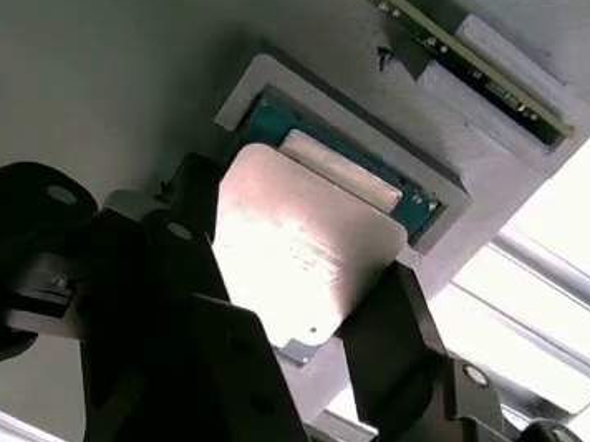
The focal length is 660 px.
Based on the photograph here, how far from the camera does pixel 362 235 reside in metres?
0.149

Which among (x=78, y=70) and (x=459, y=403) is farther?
(x=78, y=70)

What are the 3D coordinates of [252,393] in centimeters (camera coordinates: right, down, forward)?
(-0.5, 2.2, 8.1)

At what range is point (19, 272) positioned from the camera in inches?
3.93

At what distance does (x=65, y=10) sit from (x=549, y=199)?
0.123 meters

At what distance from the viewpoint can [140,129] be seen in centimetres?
15.3

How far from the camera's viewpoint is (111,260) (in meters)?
0.109

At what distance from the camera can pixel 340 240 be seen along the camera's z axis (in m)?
0.149

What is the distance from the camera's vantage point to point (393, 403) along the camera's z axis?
0.133 metres

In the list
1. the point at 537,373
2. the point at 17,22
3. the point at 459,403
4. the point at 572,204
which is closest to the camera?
the point at 459,403

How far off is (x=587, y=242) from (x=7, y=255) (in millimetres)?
145

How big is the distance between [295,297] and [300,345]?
15mm

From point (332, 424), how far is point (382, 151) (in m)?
0.101

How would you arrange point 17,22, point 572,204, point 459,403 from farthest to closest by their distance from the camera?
point 572,204, point 17,22, point 459,403

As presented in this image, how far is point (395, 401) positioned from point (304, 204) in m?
0.046

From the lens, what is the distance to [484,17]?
14.5 cm

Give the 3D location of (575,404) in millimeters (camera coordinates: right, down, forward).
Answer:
(86, 57, 203)

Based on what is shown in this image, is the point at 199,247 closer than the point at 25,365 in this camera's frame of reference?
Yes

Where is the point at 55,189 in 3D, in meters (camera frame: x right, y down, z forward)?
(-0.040, -0.005, 0.108)

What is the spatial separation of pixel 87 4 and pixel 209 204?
0.051 metres

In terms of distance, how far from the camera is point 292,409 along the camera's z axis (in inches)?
3.23

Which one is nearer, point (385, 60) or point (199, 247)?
point (199, 247)

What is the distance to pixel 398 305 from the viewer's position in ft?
0.476
